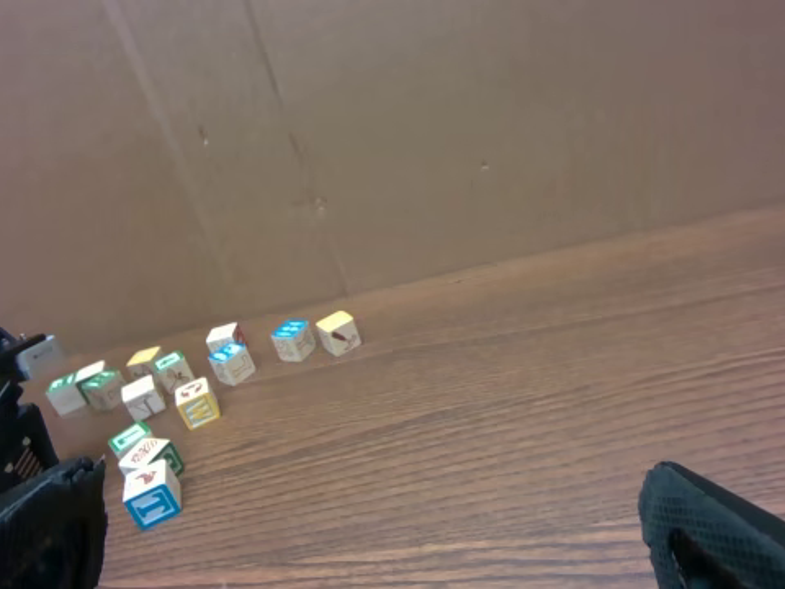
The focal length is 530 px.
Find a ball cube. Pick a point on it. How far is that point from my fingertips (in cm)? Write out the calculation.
Where the fingertips would meet: at (386, 487), depth ~ 9.5 cm
Ball cube: at (291, 336), depth ~ 52.7 cm
Forward = object depth - fingertip depth = 52.7 - 9.5 = 43.2 cm
Right of the fingertips ~ -9.5 cm
Down from the fingertips ~ 0.9 cm
Total distance = sqrt(forward**2 + right**2 + down**2) = sqrt(43.2**2 + (-9.5)**2 + 0.9**2) = 44.2 cm
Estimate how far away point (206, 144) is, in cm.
59.7
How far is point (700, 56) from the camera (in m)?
0.508
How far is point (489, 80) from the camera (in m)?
0.538
